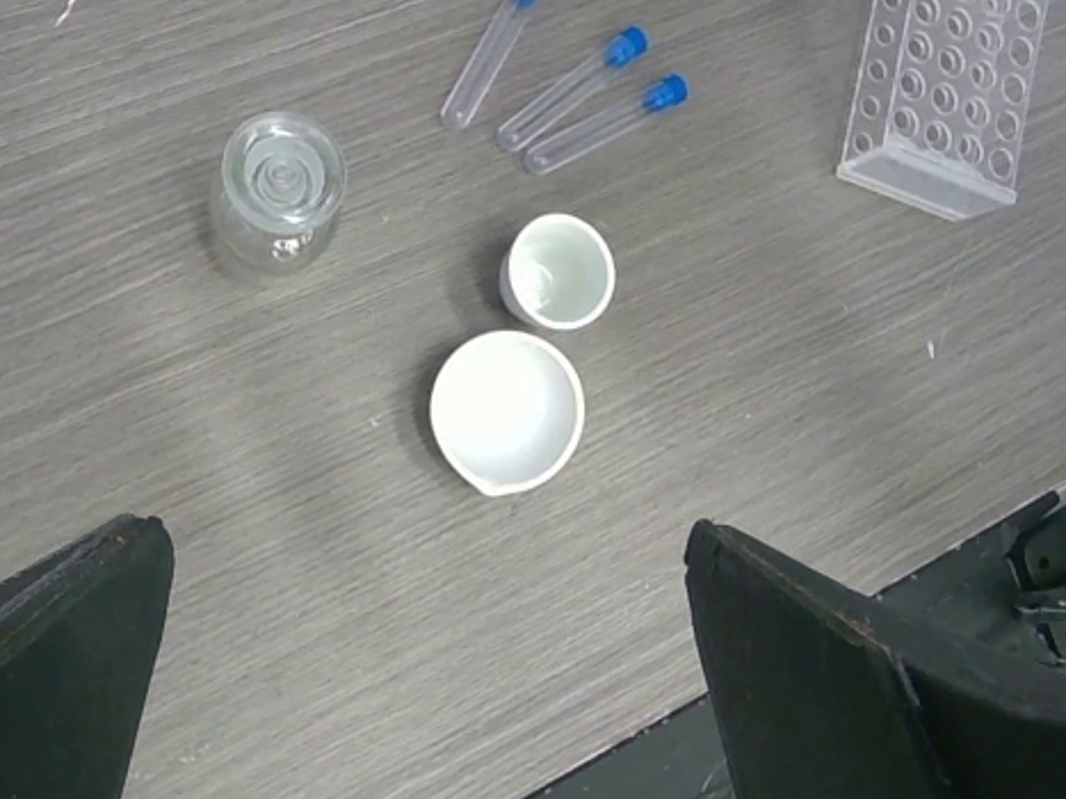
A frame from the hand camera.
Input: At a 0.045 m opening, is the small white round dish at x=507, y=407 too wide for the gripper fingers? (yes/no)
Output: Yes
Input: Toward the blue cap at x=631, y=42 in the image: is the small white round dish at x=507, y=407 moved up or down?
Output: up
